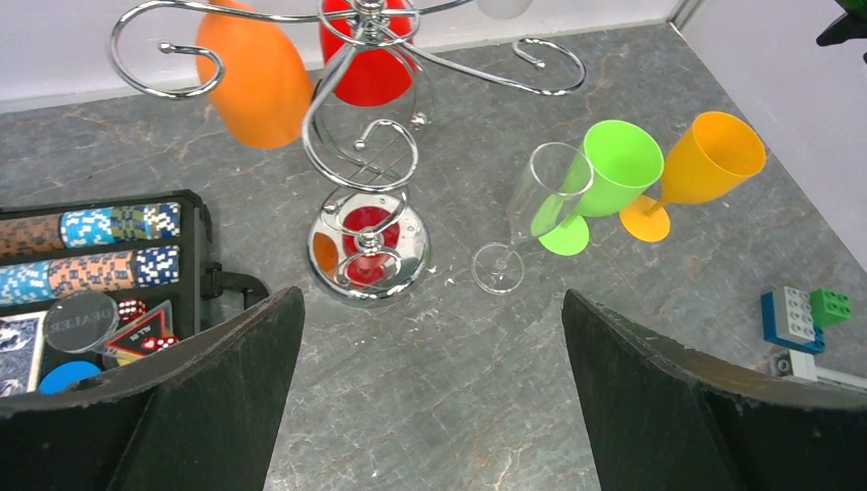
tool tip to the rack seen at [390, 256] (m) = 0.368
